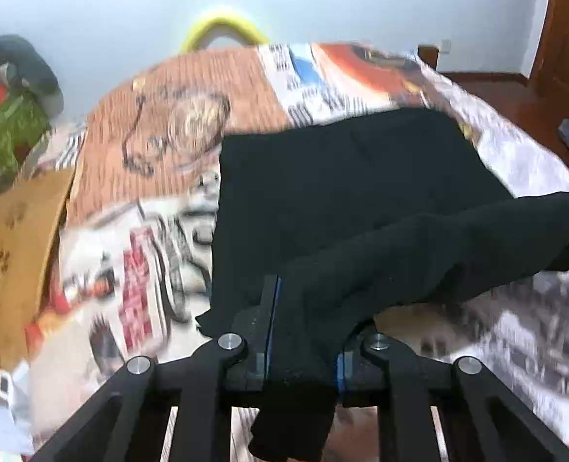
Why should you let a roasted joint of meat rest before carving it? Resting helps the meat hold on to its juices when it's cut.
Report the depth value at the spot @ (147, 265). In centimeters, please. 33.2
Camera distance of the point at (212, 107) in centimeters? 49.0
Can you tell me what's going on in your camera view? My black gripper is holding part of a dark piece of cloth, the rest of which is spread over a colourful printed fabric.
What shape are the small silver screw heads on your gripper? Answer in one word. Round
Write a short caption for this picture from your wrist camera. A gripper lifts dark cloth from a brightly printed cover.
